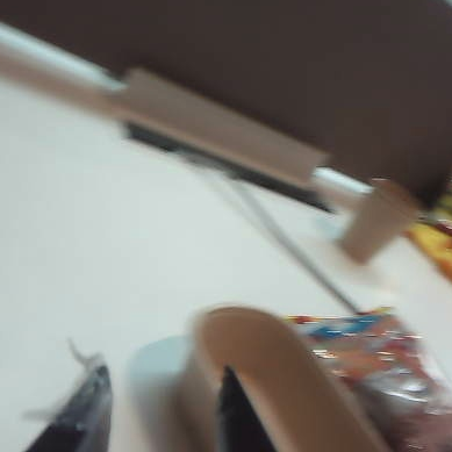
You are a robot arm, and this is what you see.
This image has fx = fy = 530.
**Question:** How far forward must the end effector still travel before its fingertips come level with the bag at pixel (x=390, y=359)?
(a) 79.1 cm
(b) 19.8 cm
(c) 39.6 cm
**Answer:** (b)

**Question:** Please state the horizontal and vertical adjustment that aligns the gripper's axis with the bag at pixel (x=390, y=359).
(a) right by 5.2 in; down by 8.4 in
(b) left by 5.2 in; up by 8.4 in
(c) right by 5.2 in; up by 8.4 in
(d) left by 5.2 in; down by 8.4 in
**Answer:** (a)

